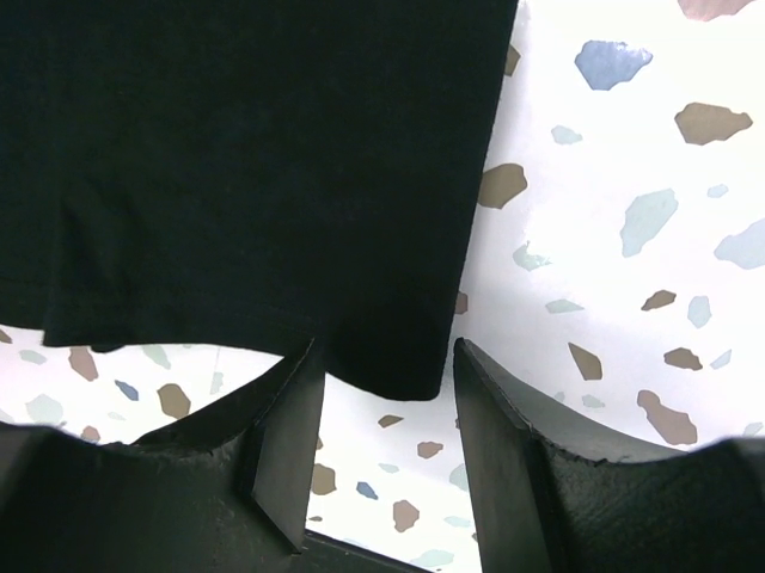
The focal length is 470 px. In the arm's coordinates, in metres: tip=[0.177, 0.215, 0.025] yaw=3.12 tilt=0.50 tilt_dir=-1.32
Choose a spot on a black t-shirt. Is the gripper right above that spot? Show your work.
Black t-shirt: at (243, 173)
Going straight down, the gripper lands at: (393, 332)
Gap right in the image ≈ -0.047 m
Gap up in the image ≈ 0.052 m
Image right, in the arm's axes = (cos(yaw), sin(yaw)) = (cos(3.12), sin(3.12)) = (-1.000, 0.022)
Image up, in the arm's axes = (-sin(yaw), cos(yaw)) = (-0.022, -1.000)
Move = gap right × image right + gap up × image up = -0.047 × (-1.000, 0.022) + 0.052 × (-0.022, -1.000) = (0.046, -0.053) m
New position = tip + move = (0.177, 0.215) + (0.046, -0.053) = (0.223, 0.162) m
Length of the move = √(0.046² + (-0.053)²) = 0.070 m
Lined up (within 0.02 m)? 0.070 ≥ 0.02, so no
